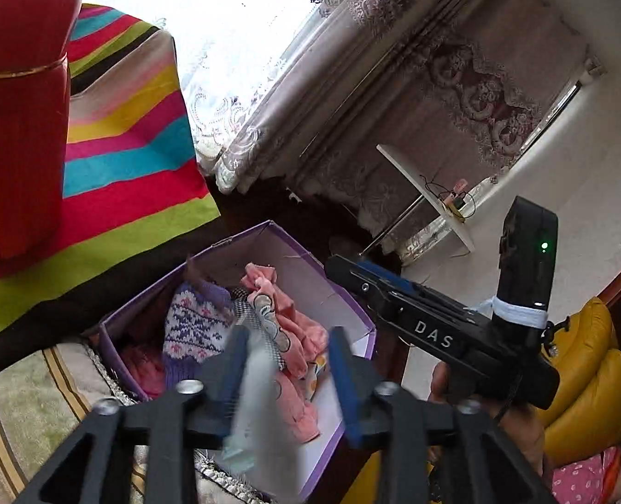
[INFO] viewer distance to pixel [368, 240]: 204.4 cm
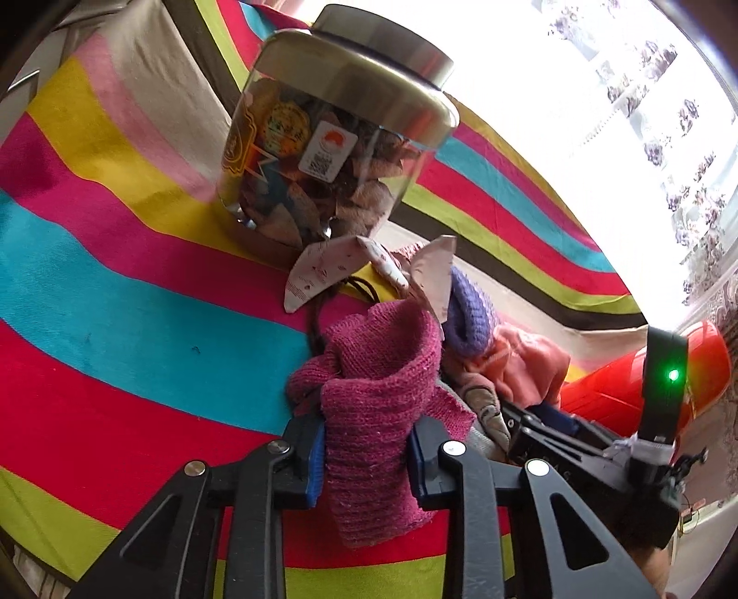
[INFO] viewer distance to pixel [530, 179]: 43.8 cm
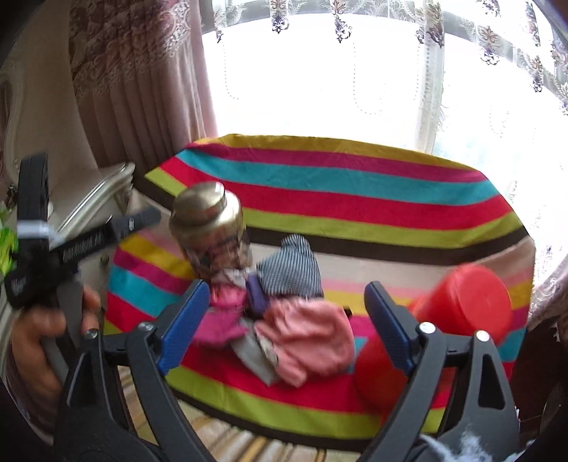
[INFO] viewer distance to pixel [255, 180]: 56.0 cm
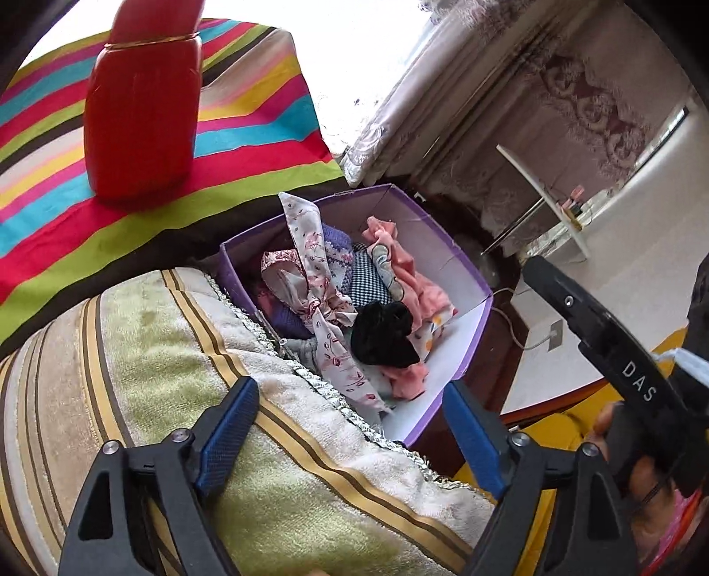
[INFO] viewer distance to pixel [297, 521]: 7.5 cm
